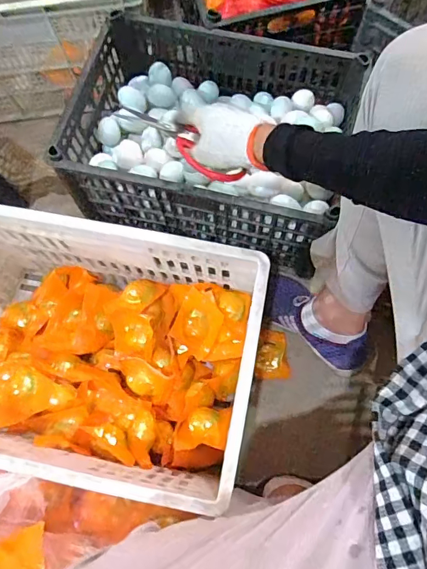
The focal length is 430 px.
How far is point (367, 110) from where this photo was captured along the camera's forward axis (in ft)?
1.446

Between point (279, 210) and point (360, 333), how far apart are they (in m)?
0.217

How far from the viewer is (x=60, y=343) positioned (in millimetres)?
709

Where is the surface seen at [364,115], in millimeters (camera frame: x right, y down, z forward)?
(162, -182, 449)

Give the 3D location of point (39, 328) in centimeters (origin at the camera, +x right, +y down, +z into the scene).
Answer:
(-29.6, 7.3, 74.1)

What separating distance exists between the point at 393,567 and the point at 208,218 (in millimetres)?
507

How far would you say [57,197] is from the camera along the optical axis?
87.7 centimetres

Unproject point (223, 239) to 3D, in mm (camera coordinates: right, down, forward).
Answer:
(18, -82, 760)

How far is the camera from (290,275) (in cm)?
79.4

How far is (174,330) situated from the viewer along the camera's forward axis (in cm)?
70.4

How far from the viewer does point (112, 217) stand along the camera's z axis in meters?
0.780

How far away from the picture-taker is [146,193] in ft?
2.226

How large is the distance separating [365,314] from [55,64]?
730 mm

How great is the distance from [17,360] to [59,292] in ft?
0.436

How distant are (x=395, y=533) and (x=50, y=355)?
54.2cm

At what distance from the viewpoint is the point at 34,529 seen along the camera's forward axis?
1.535 ft

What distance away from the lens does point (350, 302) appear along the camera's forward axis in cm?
59.4

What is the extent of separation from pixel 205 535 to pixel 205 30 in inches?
27.97
